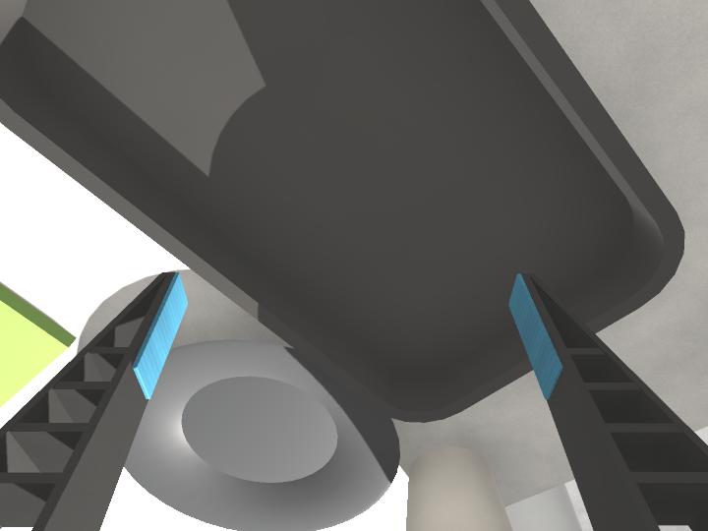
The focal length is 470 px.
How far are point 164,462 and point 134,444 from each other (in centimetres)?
2.2

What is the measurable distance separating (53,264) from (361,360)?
147 mm

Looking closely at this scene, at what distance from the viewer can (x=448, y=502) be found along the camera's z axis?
0.235 metres

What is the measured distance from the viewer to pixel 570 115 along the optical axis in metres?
0.159

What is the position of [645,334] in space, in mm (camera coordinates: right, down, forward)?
(137, 32, 221)

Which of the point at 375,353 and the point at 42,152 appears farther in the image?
the point at 375,353

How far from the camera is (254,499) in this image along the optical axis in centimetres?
28.5

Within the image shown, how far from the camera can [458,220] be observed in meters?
0.192

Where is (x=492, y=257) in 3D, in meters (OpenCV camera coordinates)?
(0.058, -0.004, 0.200)

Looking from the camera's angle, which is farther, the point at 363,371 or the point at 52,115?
the point at 363,371

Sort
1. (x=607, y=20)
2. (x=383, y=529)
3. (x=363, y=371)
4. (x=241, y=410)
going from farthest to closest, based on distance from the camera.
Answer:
(x=383, y=529)
(x=241, y=410)
(x=363, y=371)
(x=607, y=20)

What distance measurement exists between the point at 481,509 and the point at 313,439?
0.307ft

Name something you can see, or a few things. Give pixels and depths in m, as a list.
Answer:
- tray [352,172]: 0.183 m
- plate [260,441]: 0.265 m

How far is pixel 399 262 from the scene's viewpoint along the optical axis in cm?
20.3

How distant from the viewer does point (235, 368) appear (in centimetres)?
22.9

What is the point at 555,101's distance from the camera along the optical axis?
0.167 metres

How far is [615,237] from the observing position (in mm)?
193

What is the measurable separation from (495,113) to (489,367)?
0.109 meters
